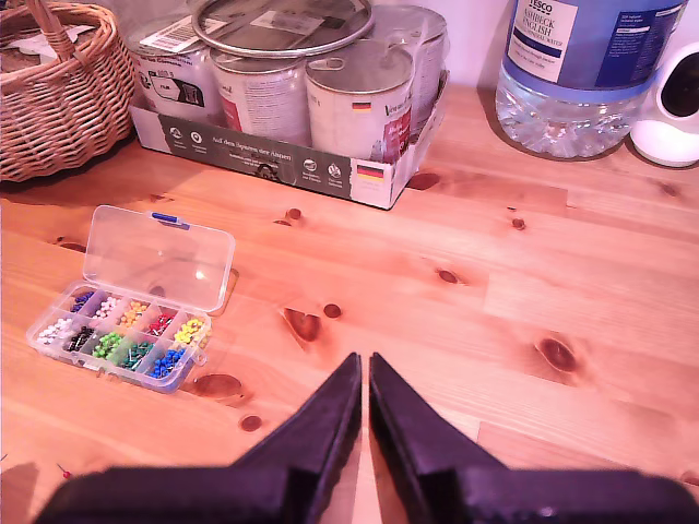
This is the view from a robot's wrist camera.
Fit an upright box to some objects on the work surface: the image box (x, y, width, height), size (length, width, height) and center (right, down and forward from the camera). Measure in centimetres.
clear plastic organizer box: [26, 205, 209, 187]; [13.5, 13.3, 4.7]; [-16.7, 2.2, 39.4] cm

